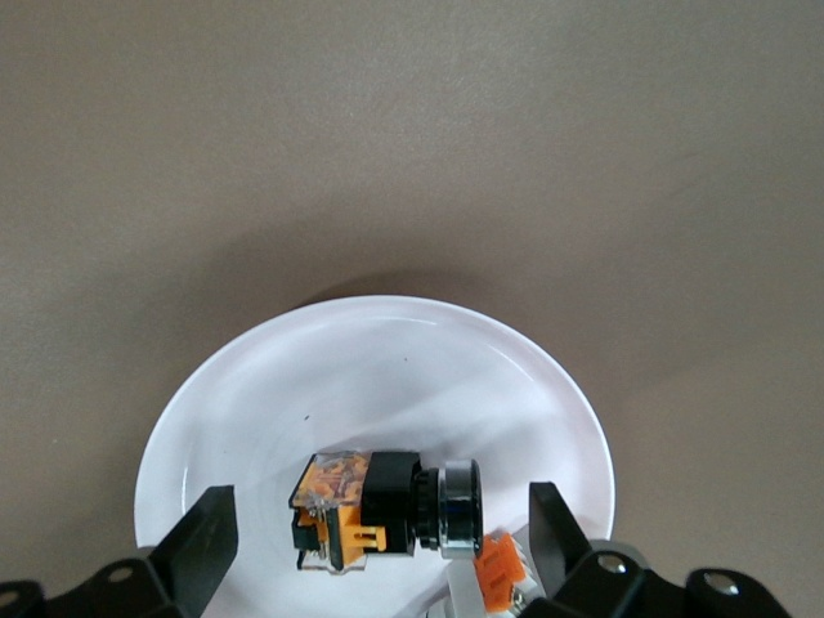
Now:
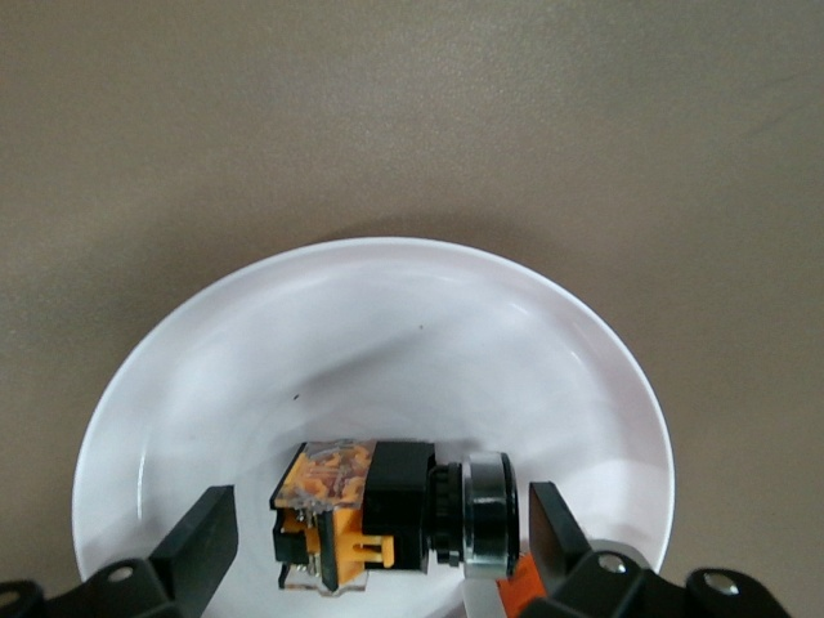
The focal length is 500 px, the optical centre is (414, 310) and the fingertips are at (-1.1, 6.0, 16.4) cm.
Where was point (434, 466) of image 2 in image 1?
[419, 471]
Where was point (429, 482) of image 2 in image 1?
[413, 484]
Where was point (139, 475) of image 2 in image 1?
[183, 483]
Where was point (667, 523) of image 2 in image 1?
[611, 511]
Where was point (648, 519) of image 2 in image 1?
[595, 508]
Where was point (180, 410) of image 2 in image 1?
[214, 430]
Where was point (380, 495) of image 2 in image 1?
[374, 495]
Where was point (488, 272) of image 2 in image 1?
[458, 317]
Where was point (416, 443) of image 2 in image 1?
[404, 453]
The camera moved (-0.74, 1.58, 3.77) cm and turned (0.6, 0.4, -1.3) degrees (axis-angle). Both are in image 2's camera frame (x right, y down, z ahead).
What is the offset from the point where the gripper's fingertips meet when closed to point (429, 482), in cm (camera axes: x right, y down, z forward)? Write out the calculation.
In image 1: (413, 484)
Lens distortion: small
Corrected for the turn = (413, 484) rotated by (-0.6, -0.4, 1.3) degrees = (405, 490)
Disparity in x = 405 − 429 = -24 px
Pixels from centre = 405 − 414 = -9 px
Depth = (focal length × move right − pixels from centre × move ahead) / disparity = (500 × (-0.74) − (-9) × 3.77) / (-24) = (-370 − (-33.93)) / (-24) = -336.07 / (-24) = 14.0 cm
Right of the camera = (x − centre x) × depth / focal length = (429 − 414) × 14.0 / 500 = 0.4 cm
Down from the camera = (y − centre y) × depth / focal length = (482 − 310) × 14.0 / 500 = 4.8 cm
From the fingertips = (right, down, depth) − fingertips = (0.4, 4.8, 14.0) − (-1.1, 6.0, 16.4) = (1.5, -1.2, -2.4) cm
Would the fingertips close on that exact spot? maybe
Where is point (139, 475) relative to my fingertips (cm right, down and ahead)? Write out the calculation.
In image 1: (183, 483)
Lens distortion: small
Corrected for the turn = (183, 483) rotated by (-0.6, -0.4, 1.3) degrees = (174, 484)
Disparity in x = 174 − 139 = 35 px
Pixels from centre = 174 − 414 = -240 px
Depth = (focal length × move right − pixels from centre × move ahead) / disparity = (500 × (-0.74) − (-240) × 3.77) / 35 = (-370 − (-904.8)) / 35 = 534.8 / 35 = 15.3 cm
Right of the camera = (x − centre x) × depth / focal length = (139 − 414) × 15.3 / 500 = -8.4 cm
Down from the camera = (y − centre y) × depth / focal length = (475 − 310) × 15.3 / 500 = 5.0 cm
From the fingertips = (right, down, depth) − fingertips = (-8.4, 5.0, 15.3) − (-1.1, 6.0, 16.4) = (-7.3, -1.0, -1.1) cm
Would the fingertips close on that exact spot? no
